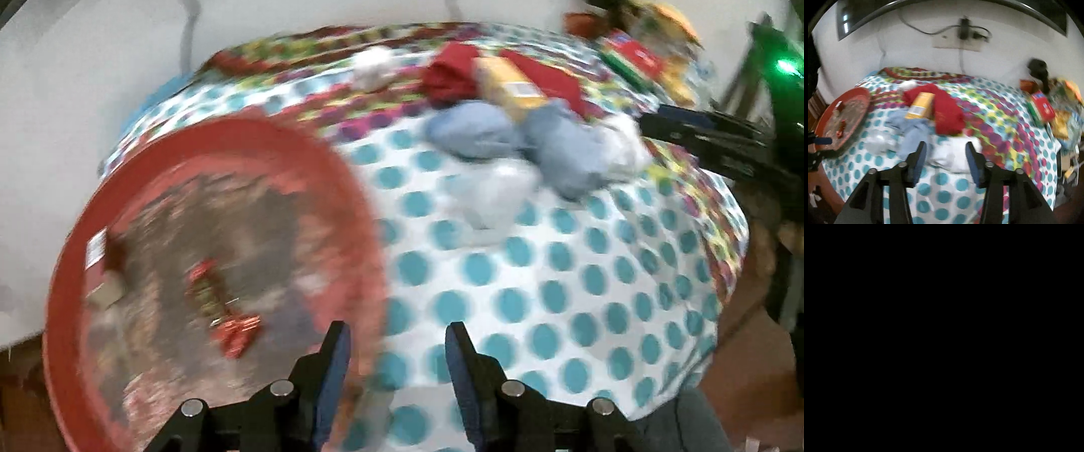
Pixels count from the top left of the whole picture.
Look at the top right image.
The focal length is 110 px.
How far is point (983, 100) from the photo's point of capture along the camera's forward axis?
30.4 centimetres

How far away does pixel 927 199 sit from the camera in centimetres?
14.0

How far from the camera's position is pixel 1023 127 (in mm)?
236

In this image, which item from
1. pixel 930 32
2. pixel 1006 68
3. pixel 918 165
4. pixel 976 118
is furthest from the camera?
pixel 1006 68

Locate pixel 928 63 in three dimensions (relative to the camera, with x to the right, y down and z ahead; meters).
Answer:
(-0.068, -0.220, 0.392)

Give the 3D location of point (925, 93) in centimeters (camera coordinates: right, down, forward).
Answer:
(-4.9, -5.5, 24.4)

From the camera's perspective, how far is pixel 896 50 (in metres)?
0.361

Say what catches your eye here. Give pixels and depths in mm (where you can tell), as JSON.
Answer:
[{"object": "yellow box", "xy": [920, 106], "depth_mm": 214}, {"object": "red box", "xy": [1044, 106]}, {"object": "table", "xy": [955, 189], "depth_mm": 152}]

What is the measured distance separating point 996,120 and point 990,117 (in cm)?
1.9

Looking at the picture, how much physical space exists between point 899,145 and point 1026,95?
470mm

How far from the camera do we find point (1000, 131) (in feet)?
0.755

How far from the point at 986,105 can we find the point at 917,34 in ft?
1.180

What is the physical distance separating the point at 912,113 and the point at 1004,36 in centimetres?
37.4

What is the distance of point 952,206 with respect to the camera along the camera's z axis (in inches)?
5.19

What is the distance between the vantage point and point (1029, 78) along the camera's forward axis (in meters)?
0.314

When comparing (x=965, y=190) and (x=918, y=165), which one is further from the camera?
(x=965, y=190)

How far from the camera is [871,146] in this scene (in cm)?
17.4

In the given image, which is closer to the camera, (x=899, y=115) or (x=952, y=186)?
(x=952, y=186)
